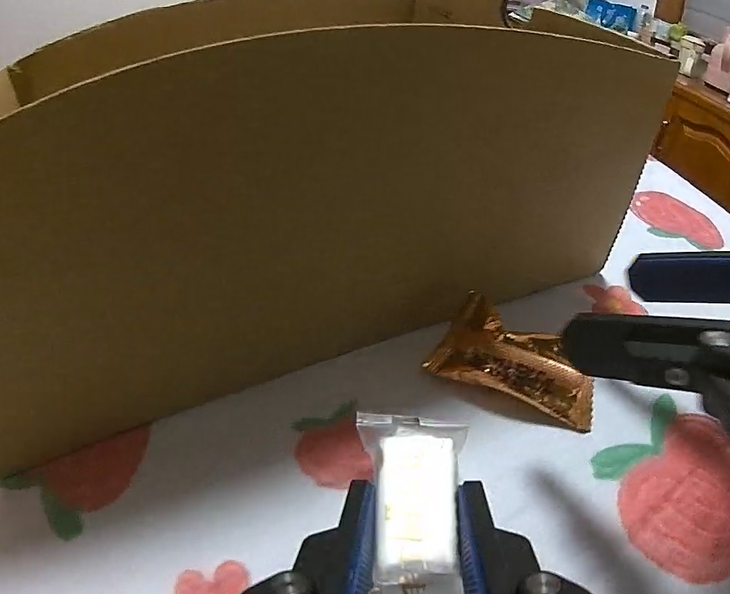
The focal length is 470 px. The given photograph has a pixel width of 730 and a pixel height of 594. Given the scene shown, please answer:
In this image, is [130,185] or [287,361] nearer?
[130,185]

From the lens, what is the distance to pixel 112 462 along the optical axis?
149 millimetres

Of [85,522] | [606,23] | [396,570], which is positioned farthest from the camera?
[606,23]

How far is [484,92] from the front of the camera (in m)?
0.128

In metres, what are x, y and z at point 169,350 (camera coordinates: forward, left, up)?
(0.142, 0.064, -0.015)

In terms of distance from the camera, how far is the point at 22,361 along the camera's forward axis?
0.117 m

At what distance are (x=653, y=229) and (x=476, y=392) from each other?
0.661ft

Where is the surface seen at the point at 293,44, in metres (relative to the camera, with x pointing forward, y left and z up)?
(0.099, 0.018, 0.061)

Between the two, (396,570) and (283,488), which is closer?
(396,570)

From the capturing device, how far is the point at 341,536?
0.089m

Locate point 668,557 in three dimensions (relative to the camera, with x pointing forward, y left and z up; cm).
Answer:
(11.7, -10.4, -8.7)

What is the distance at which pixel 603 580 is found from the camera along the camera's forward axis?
0.114 m

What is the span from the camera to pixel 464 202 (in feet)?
0.506

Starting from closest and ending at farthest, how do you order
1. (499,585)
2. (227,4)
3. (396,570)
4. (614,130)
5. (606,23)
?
(499,585) → (396,570) → (614,130) → (227,4) → (606,23)

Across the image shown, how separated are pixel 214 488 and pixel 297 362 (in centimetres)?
5.7

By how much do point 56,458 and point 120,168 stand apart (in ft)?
0.396

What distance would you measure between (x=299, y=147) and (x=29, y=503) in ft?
0.524

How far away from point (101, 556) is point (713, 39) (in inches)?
77.01

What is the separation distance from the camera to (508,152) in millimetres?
146

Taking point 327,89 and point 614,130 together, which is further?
point 614,130

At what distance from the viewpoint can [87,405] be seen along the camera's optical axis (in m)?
0.140

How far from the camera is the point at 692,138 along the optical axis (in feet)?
3.284

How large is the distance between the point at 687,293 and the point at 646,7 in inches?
71.71
